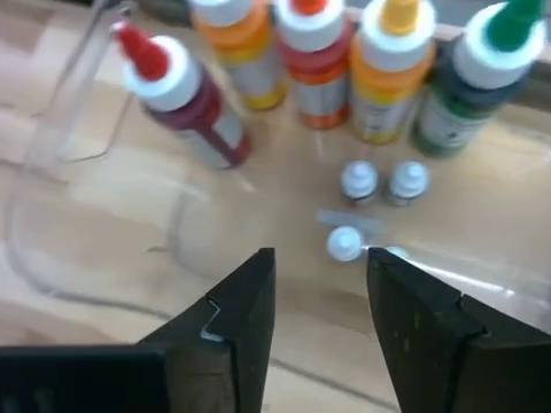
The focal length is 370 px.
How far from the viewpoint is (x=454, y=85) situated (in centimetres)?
15.1

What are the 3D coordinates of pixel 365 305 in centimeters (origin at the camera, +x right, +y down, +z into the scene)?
(5.3, 5.8, 21.6)

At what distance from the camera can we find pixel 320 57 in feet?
0.525

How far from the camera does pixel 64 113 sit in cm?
27.6

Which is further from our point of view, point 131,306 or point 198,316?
point 131,306

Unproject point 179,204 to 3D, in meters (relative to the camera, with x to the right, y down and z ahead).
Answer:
(-0.062, -0.001, 0.248)

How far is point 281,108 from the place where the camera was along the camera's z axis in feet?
0.811

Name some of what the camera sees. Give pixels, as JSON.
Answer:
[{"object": "clear tray", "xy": [66, 248]}]

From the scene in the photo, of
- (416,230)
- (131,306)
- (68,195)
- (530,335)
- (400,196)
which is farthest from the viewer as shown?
(68,195)

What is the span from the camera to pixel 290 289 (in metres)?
0.225

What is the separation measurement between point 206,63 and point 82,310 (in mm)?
185

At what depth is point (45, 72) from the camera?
0.286 metres

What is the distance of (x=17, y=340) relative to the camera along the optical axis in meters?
0.250

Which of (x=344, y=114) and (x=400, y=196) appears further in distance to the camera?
(x=344, y=114)

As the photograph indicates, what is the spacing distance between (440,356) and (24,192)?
29.3 centimetres

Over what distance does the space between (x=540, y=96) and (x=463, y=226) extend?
0.089 meters

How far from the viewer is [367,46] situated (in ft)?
0.473

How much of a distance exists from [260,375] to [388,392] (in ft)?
0.515
